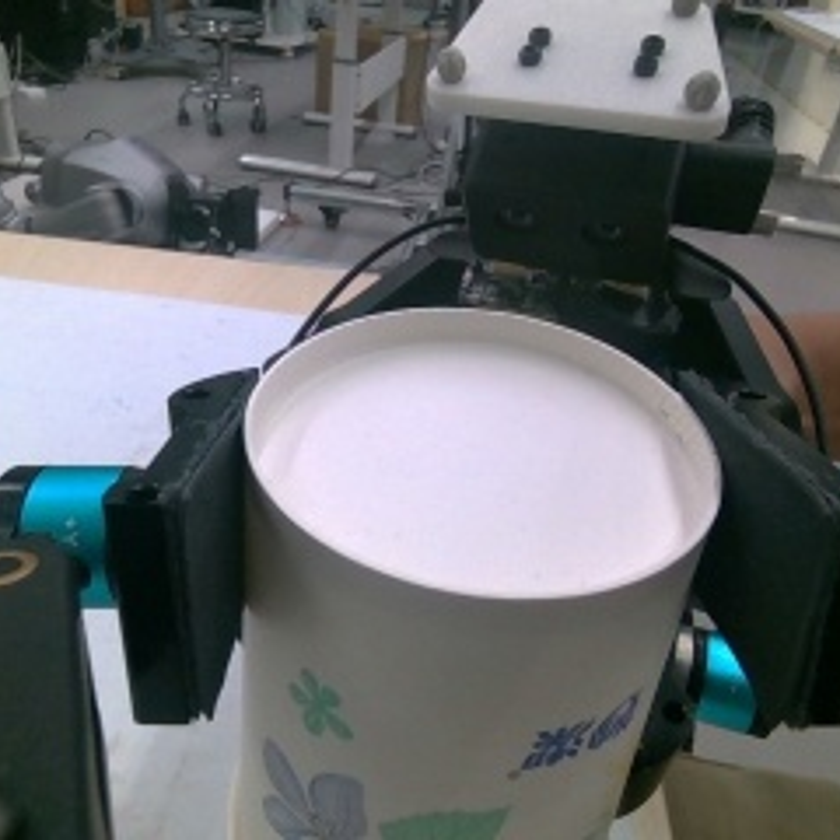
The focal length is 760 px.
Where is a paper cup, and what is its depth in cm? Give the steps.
Location: (484, 491)
Edges: (251, 571), (688, 587)
Span in pixels = sqrt((688 - 251)^2 + (587 - 571)^2) = 437 px
Physical span: about 4.3 cm
Distance from the camera = focal length * physical span / span in pixels = 760 * 4.3 / 437 = 7.5 cm
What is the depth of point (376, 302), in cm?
17.7
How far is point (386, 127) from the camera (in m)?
3.191
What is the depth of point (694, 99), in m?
0.126
